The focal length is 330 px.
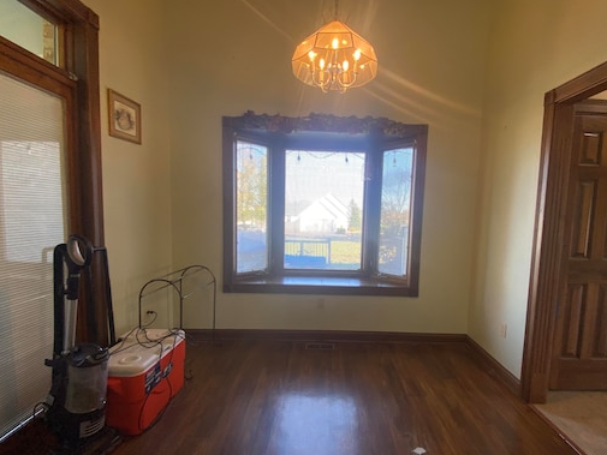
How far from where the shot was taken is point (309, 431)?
1.98 meters

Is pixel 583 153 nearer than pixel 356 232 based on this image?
Yes

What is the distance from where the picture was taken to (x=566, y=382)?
2419mm

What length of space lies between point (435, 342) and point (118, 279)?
3.00 m

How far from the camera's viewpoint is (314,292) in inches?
134

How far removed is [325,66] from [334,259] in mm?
2208

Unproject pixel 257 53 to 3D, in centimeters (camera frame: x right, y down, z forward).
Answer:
(-42, -167, 330)

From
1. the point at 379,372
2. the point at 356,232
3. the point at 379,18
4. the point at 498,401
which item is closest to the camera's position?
the point at 498,401

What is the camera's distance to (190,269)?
11.2 ft

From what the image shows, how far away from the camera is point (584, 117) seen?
2.30 meters

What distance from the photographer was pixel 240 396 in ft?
7.85

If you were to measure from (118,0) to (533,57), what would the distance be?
3096mm

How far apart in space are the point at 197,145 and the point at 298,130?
1.00 meters

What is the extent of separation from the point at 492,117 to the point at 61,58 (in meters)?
3.35

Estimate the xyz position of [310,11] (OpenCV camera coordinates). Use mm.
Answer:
(87, -2068, 3272)

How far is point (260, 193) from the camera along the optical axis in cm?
366

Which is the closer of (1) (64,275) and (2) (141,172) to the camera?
(1) (64,275)

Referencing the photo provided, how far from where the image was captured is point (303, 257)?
385cm

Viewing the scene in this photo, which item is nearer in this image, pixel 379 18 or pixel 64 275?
pixel 64 275

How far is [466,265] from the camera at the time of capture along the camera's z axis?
3.28 m

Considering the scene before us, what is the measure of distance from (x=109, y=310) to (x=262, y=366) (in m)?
1.31

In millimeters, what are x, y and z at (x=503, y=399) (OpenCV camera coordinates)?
(1514, 1306, 2299)

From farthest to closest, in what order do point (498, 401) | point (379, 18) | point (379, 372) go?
point (379, 18), point (379, 372), point (498, 401)
